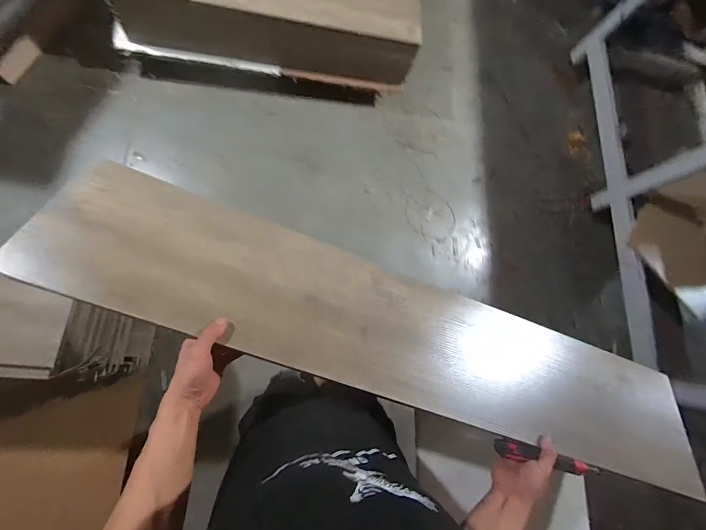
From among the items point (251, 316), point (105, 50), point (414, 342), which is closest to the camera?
point (251, 316)

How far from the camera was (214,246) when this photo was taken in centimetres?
55.9

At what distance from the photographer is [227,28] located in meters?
1.465

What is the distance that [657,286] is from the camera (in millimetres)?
1573

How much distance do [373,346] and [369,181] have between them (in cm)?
124.8

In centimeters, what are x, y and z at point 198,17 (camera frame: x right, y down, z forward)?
(-67.4, -108.2, 142.6)

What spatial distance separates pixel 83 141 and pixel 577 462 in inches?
84.09

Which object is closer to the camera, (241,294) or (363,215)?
(241,294)

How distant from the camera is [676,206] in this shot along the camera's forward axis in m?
1.757

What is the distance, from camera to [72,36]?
5.203ft

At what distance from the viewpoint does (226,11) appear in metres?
1.421

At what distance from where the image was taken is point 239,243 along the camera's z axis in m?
0.570

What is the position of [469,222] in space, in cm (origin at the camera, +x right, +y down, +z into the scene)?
(62.3, -22.9, 174.4)

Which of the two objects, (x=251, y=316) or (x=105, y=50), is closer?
(x=251, y=316)

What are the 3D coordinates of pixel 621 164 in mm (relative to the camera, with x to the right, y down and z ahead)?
(1424, -532, 1733)

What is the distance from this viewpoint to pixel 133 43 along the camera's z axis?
4.731ft

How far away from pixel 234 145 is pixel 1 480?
56.60 inches

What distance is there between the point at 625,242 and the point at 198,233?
1.971m

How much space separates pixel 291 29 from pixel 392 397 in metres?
1.661

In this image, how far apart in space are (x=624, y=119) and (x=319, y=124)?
6.328 feet

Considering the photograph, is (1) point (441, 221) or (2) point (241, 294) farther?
(1) point (441, 221)

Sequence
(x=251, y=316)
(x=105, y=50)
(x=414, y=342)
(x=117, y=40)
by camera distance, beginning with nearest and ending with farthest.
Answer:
1. (x=251, y=316)
2. (x=414, y=342)
3. (x=117, y=40)
4. (x=105, y=50)

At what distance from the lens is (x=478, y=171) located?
175.0 cm
